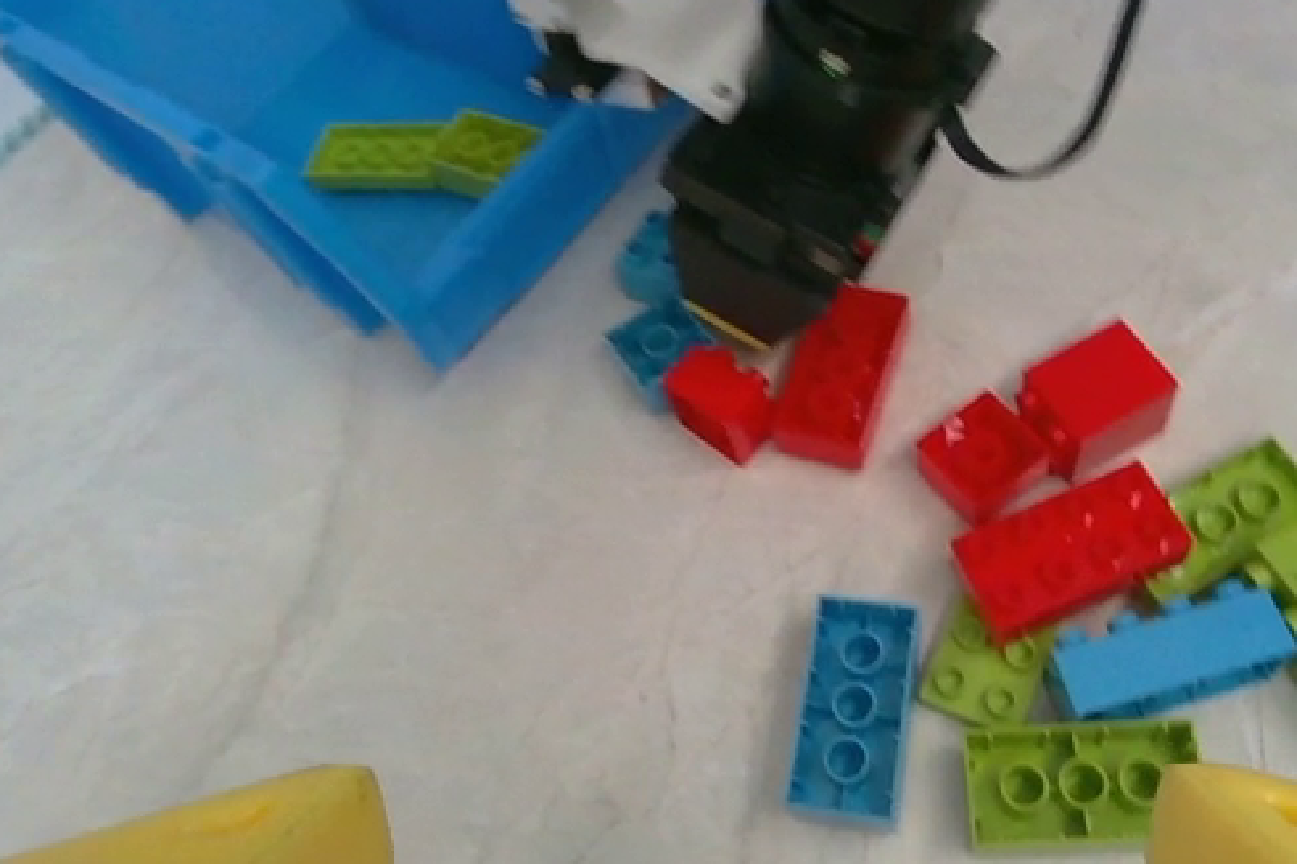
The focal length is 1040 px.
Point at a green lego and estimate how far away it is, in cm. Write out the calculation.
Location: (1052, 788)
Edges: (1079, 726), (1086, 845)
Apparent size = sqrt((1086 - 1079)^2 + (845 - 726)^2) = 119 px
True size: about 3.1 cm
Distance from the camera = focal length * true size / apparent size = 1040 * 3.1 / 119 = 27.1 cm
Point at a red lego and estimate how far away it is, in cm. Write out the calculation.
Location: (1100, 397)
Edges: (1040, 430), (1160, 364)
Apparent size = sqrt((1160 - 1040)^2 + (430 - 364)^2) = 137 px
True size: about 4.4 cm
Distance from the camera = focal length * true size / apparent size = 1040 * 4.4 / 137 = 33.4 cm
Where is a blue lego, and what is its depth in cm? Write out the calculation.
Location: (859, 688)
Edges: (841, 819), (866, 601)
Apparent size = sqrt((866 - 841)^2 + (819 - 601)^2) = 219 px
True size: about 6.4 cm
Distance from the camera = focal length * true size / apparent size = 1040 * 6.4 / 219 = 30.4 cm
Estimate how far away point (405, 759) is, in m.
0.341
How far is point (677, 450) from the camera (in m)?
0.382
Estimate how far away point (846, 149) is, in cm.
29.0
